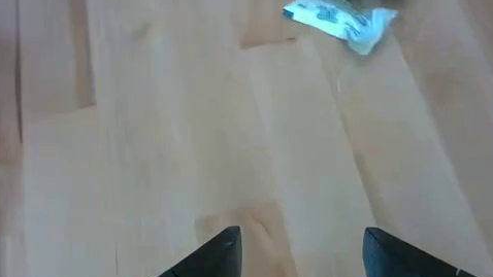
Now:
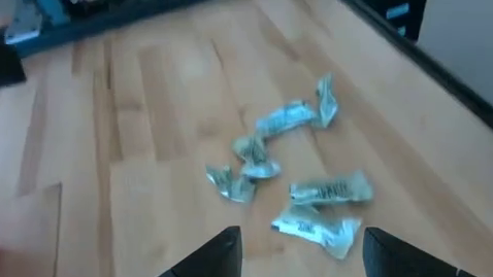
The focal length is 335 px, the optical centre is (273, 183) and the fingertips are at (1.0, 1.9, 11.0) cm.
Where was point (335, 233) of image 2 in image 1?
[362, 23]
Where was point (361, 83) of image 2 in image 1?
out of view
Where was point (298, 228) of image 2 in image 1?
[317, 16]
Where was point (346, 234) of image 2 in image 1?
[374, 27]
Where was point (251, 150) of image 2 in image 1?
out of view
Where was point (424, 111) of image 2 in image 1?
out of view
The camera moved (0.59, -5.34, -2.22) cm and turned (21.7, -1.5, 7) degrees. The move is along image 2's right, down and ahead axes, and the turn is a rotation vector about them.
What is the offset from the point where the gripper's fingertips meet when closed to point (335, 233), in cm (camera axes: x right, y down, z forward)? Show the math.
In image 1: (362, 23)
Lens distortion: small
Without the rotation = (362, 23) rotated by (-21.7, 1.5, -7) degrees = (351, 151)
Shift in y = 151 - 233 = -82 px
Pixels from centre = 151 - 183 = -32 px
Depth = (focal length * move down - pixels from centre * move ahead) / shift = (335 * (-5.34) - (-32) * (-2.22)) / (-82) = (-1788.9 - 71.04) / (-82) = -1859.94 / (-82) = 22.7 cm
Right of the camera = (x - centre x) * depth / focal length = (335 - 273) * 22.7 / 335 = 4.2 cm
Down from the camera = (y - centre y) * depth / focal length = (233 - 183) * 22.7 / 335 = 3.4 cm
From the fingertips = (right, down, depth) - fingertips = (4.2, 3.4, 22.7) - (1.0, 1.9, 11.0) = (3.2, 1.5, 11.7) cm
Between the fingers? no
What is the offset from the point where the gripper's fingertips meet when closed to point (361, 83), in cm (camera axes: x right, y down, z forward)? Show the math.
In image 1: out of view, so can't triangulate
Estimated depth: about 32.8 cm
Right of the camera = (x - centre x) * depth / focal length = (361 - 273) * 32.8 / 335 = 8.6 cm
Down from the camera = (y - centre y) * depth / focal length = (83 - 183) * 32.8 / 335 = -9.8 cm
From the fingertips = (right, down, depth) - fingertips = (8.6, -9.8, 32.8) - (1.0, 1.9, 11.0) = (7.6, -11.7, 21.8) cm
Between the fingers? no
